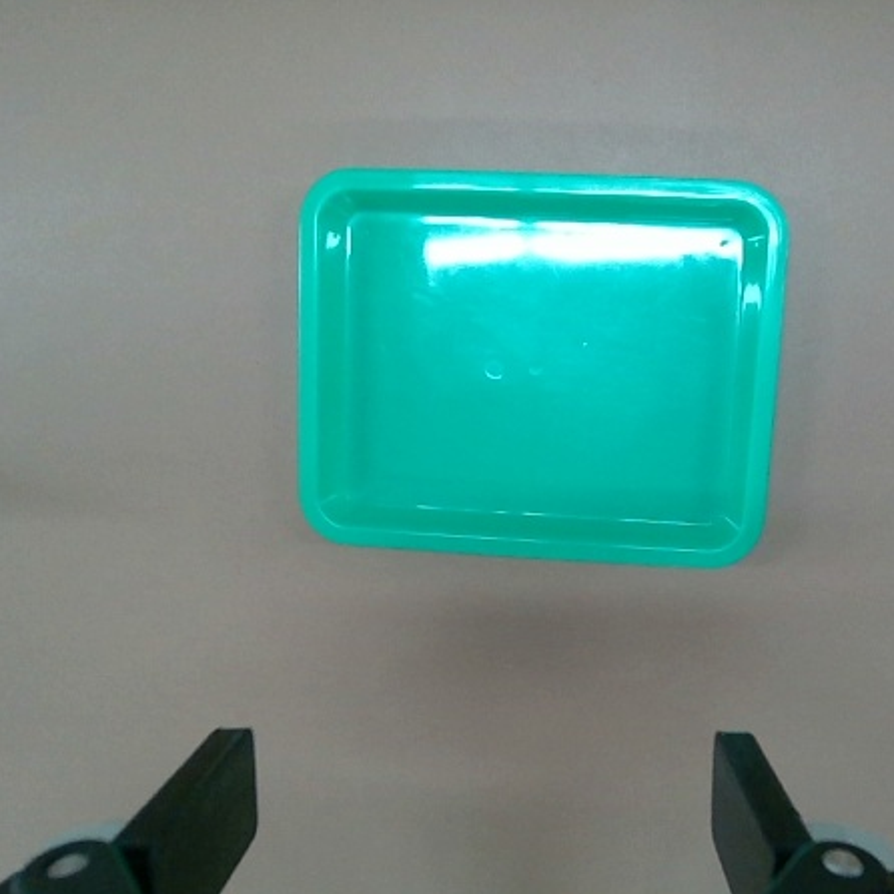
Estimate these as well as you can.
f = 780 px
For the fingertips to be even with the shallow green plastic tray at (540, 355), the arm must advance 40.5 cm.
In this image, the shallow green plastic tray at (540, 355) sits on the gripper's right.
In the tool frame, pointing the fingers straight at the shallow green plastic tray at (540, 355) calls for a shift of 1.3 cm to the right and 9.9 cm up.
